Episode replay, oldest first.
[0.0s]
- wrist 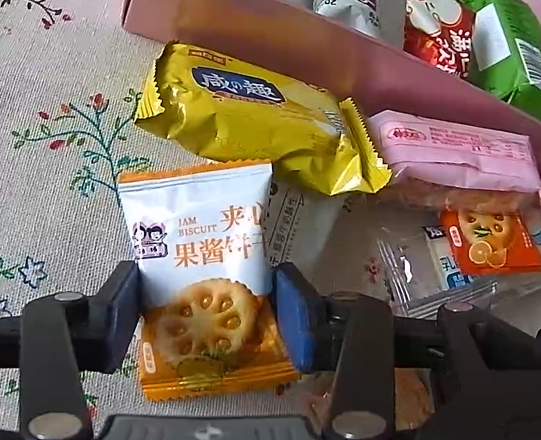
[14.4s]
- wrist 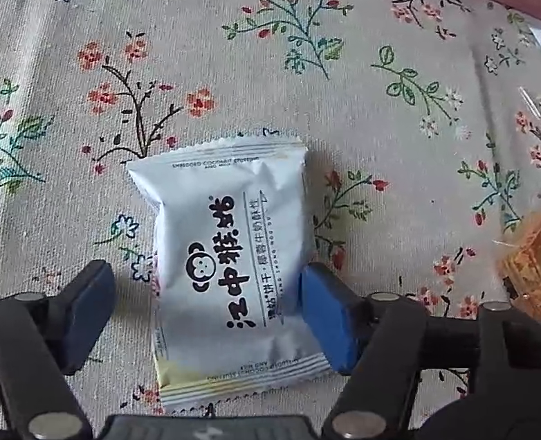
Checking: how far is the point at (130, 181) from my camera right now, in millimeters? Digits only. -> 170
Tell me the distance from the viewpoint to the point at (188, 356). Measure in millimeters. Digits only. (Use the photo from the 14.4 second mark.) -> 154
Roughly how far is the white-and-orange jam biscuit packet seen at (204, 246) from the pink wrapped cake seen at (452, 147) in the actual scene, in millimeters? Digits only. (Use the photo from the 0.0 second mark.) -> 122
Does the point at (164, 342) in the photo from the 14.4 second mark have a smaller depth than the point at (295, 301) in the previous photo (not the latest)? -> No
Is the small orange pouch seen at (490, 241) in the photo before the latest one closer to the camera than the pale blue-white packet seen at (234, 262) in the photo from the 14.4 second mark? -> No
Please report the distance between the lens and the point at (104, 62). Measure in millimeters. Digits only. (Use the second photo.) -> 177
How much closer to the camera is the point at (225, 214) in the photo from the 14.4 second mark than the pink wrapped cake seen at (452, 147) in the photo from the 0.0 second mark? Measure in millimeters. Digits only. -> 49
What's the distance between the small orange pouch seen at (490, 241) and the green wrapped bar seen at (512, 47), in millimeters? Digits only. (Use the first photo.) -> 113
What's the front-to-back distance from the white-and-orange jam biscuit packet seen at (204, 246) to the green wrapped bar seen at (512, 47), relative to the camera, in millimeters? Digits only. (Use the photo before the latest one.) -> 115
